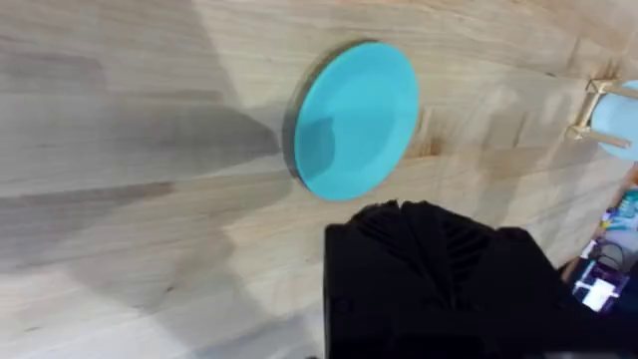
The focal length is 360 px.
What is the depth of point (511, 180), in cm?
49.3
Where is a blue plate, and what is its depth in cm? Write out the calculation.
Location: (360, 106)
Opposite edges: (319, 196), (393, 47)
Size in the image = sqrt((393 - 319)^2 + (196 - 47)^2) = 166 px
Physical size: about 11.3 cm
Depth = focal length * physical size / size in the image = 360 * 11.3 / 166 = 24.5 cm
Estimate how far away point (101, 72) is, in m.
0.157
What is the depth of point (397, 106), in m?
0.272
